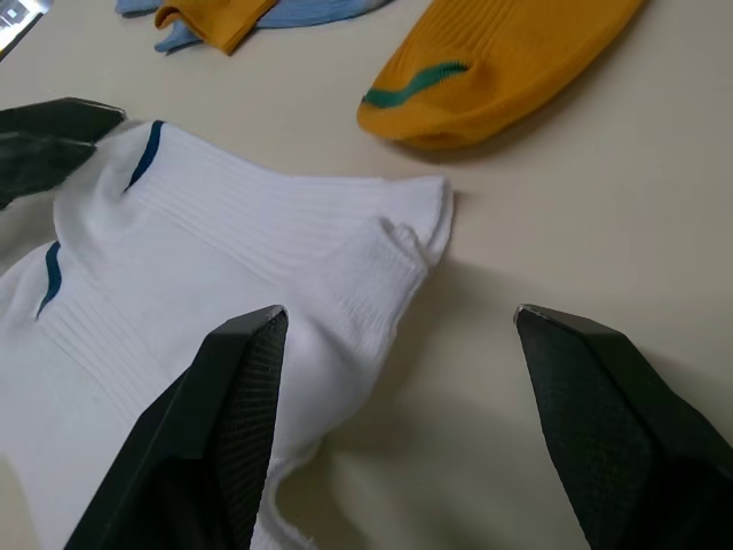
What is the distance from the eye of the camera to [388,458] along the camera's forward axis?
0.104 metres

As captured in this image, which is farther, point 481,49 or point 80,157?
point 80,157

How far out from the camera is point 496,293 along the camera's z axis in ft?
0.362

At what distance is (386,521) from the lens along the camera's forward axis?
98 mm

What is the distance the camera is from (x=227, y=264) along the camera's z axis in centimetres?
17.4

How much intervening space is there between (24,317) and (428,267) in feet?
0.655

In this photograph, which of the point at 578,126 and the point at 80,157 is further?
the point at 80,157

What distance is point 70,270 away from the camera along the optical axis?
0.208 metres

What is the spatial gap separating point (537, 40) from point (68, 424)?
0.206 m

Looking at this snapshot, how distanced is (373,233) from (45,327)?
162 millimetres

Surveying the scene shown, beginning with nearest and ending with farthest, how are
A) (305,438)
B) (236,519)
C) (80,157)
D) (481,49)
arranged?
(236,519), (305,438), (481,49), (80,157)

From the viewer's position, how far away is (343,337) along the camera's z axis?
12.2 cm

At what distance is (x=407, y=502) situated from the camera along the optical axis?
98 millimetres

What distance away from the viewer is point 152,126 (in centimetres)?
22.9

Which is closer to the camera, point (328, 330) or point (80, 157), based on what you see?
point (328, 330)

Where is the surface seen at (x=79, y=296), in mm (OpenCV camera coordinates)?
(-126, 10, 196)

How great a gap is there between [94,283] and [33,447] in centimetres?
6.8

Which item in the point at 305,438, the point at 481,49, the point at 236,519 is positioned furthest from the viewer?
the point at 481,49

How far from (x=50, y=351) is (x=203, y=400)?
16.2cm

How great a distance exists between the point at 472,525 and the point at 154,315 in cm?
14.0

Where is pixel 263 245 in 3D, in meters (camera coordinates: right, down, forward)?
(-0.038, -0.011, 0.169)

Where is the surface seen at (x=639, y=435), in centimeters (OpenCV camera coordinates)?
(3.8, 2.2, 6.1)

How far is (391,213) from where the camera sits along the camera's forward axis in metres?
0.139
